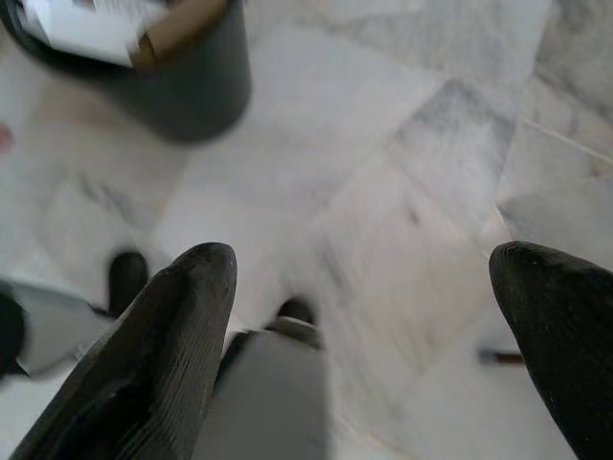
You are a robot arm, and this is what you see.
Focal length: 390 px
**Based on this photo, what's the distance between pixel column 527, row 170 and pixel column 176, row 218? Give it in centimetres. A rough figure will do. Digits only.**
63

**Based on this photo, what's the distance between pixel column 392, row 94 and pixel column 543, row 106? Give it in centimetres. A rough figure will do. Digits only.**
27

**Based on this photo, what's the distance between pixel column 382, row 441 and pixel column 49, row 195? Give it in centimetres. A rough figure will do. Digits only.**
72

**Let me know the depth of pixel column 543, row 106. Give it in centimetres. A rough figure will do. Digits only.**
70

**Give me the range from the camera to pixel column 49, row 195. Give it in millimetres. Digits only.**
706

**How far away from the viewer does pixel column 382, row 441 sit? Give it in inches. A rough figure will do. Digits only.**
25

